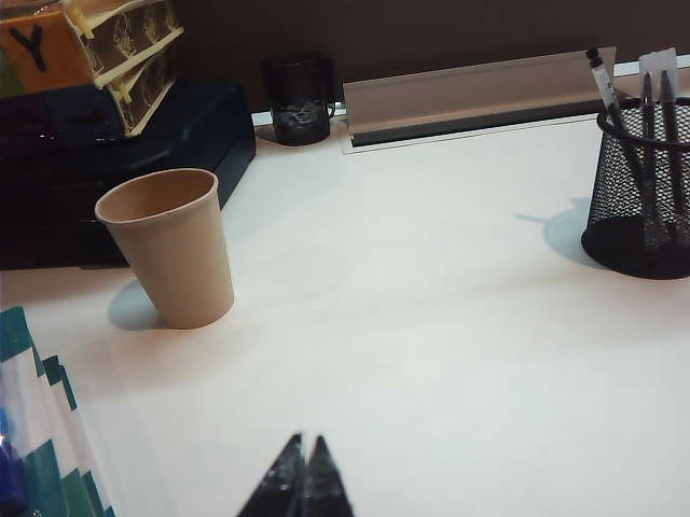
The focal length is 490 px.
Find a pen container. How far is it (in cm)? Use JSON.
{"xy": [636, 236], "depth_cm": 33.1}
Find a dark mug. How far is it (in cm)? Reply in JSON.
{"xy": [298, 78], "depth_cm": 59.4}
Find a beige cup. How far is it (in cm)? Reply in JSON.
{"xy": [162, 215], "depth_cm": 28.9}
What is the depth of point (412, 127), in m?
0.64
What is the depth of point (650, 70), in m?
0.34
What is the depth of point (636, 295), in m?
0.32
